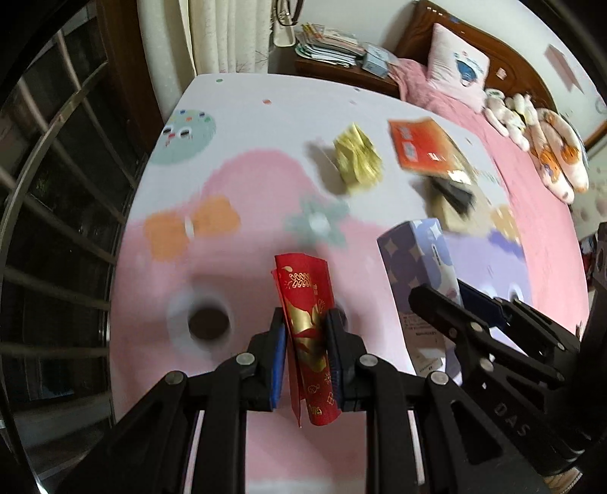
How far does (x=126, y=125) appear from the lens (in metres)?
0.411

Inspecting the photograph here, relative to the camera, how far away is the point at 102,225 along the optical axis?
41.0 centimetres

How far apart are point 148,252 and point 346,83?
960mm

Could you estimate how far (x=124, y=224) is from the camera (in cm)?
50.6

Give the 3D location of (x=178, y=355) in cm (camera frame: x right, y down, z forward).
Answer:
(-11.6, 9.3, 18.3)

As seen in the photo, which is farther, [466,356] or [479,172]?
[479,172]

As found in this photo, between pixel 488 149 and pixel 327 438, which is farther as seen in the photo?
pixel 488 149

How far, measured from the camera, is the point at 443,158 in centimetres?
29.6

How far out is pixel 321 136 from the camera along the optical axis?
0.959ft

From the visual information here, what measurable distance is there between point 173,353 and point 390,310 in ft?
0.731

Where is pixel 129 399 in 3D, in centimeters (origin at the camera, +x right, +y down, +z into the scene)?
(-17.7, 14.6, 15.5)

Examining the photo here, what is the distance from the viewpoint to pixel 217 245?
0.222 metres

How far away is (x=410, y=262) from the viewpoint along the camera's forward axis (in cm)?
13.4

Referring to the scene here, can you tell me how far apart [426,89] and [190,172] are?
981mm

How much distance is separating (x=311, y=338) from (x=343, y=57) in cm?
103.9

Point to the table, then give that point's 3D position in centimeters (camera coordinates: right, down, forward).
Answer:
(265, 125), at (-5.1, -17.9, 28.3)

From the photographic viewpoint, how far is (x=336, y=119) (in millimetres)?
312
